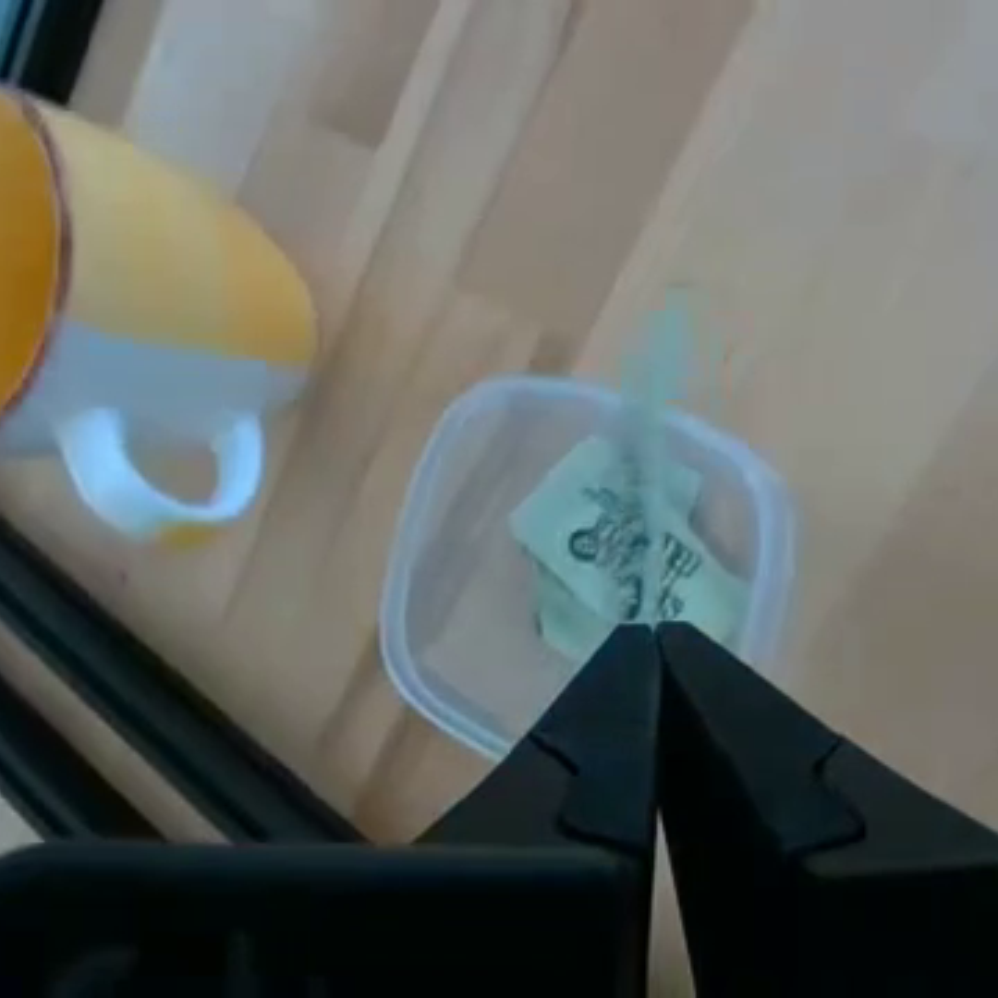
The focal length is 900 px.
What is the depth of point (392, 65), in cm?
28.1
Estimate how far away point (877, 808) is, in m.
0.063
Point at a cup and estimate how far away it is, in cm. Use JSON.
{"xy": [73, 303], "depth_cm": 19.5}
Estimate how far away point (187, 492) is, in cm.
31.2
